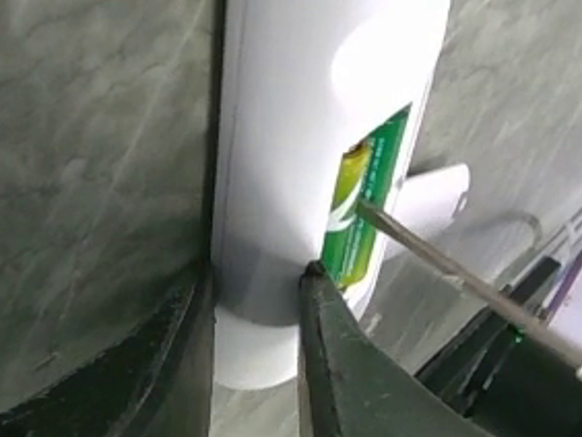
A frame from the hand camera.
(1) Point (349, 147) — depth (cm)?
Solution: Roughly 13 cm from the viewpoint.
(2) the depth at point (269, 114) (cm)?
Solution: About 12 cm.
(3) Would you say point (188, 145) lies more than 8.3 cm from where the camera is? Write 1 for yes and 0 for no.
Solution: 1
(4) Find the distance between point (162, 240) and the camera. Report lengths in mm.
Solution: Looks like 135 mm.
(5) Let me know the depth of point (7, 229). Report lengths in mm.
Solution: Point (7, 229) sits about 103 mm away.
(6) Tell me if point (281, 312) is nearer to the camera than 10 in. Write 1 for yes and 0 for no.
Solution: 1
